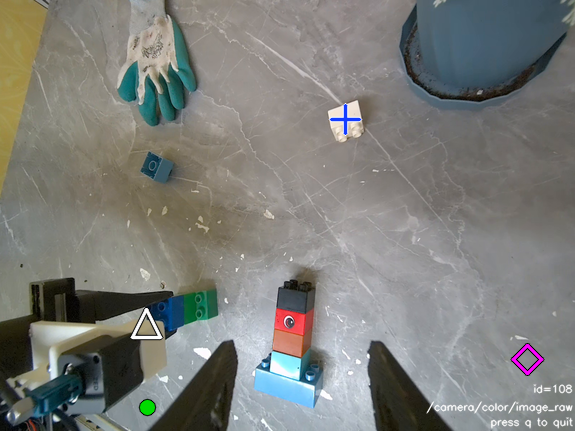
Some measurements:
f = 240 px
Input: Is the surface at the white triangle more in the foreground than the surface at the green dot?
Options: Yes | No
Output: Yes
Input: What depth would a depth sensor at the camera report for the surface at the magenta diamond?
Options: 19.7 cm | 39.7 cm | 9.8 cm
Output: 19.7 cm
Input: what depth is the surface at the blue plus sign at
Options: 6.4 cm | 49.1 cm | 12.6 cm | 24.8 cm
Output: 24.8 cm
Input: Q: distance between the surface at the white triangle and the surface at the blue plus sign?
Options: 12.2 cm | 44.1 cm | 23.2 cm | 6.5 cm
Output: 23.2 cm
